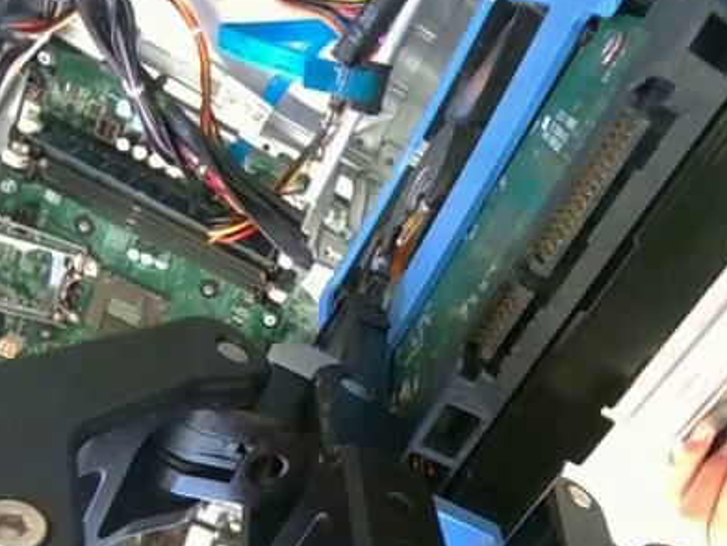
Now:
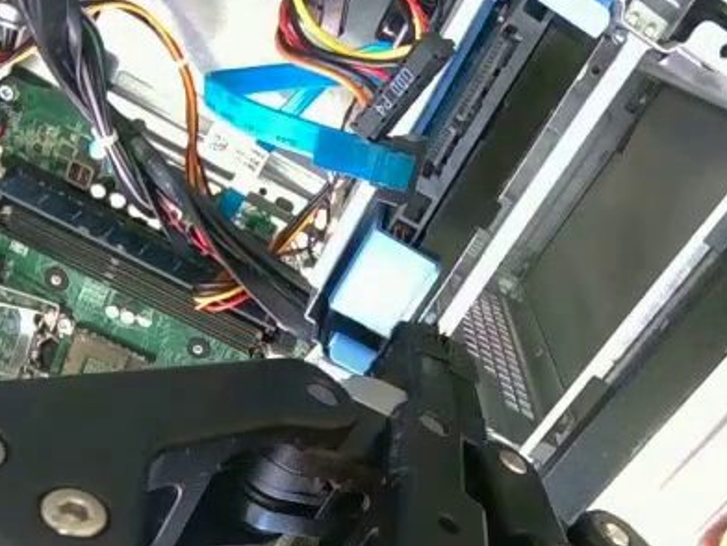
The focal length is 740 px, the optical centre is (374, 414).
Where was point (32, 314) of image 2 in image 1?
[63, 257]
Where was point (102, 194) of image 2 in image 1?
[127, 147]
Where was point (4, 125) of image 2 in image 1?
[42, 87]
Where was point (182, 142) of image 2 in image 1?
[197, 103]
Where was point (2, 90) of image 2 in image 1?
[41, 55]
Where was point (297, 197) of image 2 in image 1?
[294, 151]
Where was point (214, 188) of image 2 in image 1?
[224, 141]
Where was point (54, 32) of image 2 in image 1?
out of view
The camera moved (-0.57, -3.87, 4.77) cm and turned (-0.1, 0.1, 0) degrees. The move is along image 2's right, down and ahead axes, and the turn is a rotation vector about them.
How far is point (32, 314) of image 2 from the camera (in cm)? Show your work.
Match in image 1: (63, 257)
Lens distortion: small
With the camera's turn undone = (63, 257) rotated by (0.1, -0.1, 0) degrees = (61, 256)
Shift in y = 256 − 314 = -58 px
Pixels from centre = 256 − 414 = -158 px
Depth = (focal length × move down − pixels from centre × move ahead) ÷ shift = (740 × (-3.87) − (-158) × 4.77) ÷ (-58) = (-2863.8 − (-753.66)) ÷ (-58) = -2110.14 ÷ (-58) = 36.4 cm
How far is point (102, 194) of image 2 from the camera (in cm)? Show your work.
Match in image 1: (127, 147)
Lens distortion: small
With the camera's turn undone = (127, 147) rotated by (0.1, -0.1, 0) degrees = (125, 145)
Shift in y = 145 − 194 = -49 px
Pixels from centre = 145 − 414 = -269 px
Depth = (focal length × move down − pixels from centre × move ahead) ÷ shift = (740 × (-3.87) − (-269) × 4.77) ÷ (-49) = (-2863.8 − (-1283.13)) ÷ (-49) = -1580.67 ÷ (-49) = 32.3 cm
